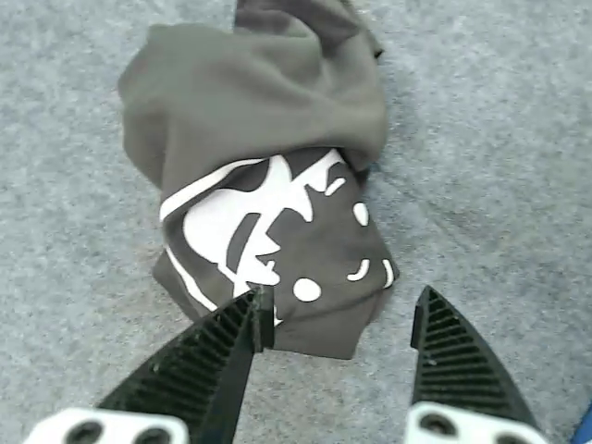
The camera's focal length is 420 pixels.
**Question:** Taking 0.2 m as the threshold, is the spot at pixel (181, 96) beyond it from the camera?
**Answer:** no

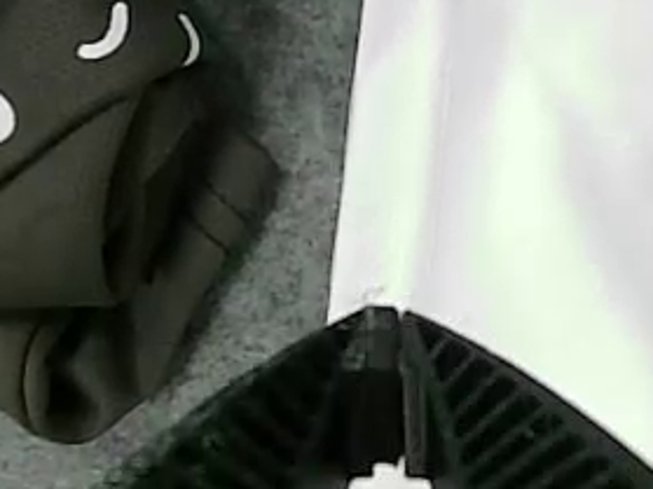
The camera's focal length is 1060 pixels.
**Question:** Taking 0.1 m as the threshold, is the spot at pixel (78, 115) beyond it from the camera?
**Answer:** yes

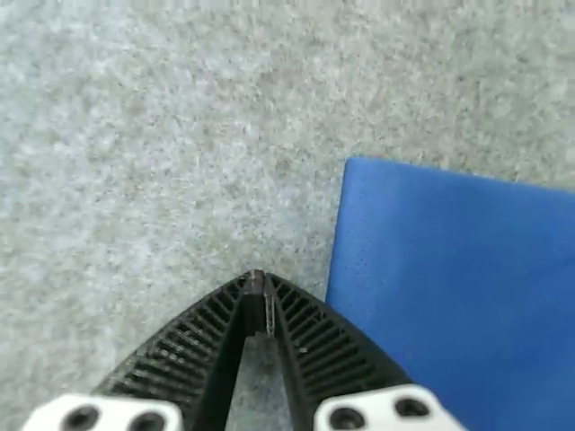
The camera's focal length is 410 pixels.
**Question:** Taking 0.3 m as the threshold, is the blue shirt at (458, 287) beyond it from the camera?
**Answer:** no

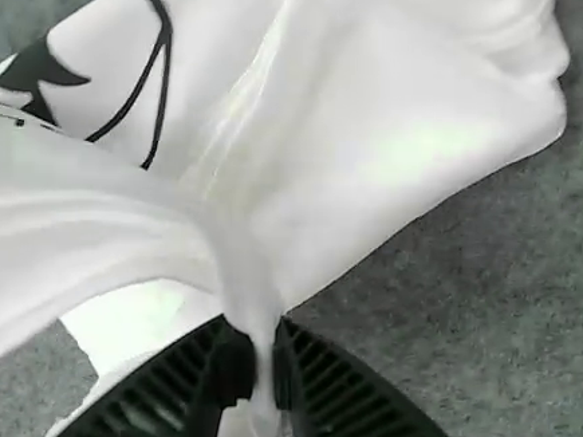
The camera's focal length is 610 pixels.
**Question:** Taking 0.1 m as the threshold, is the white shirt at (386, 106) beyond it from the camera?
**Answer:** yes

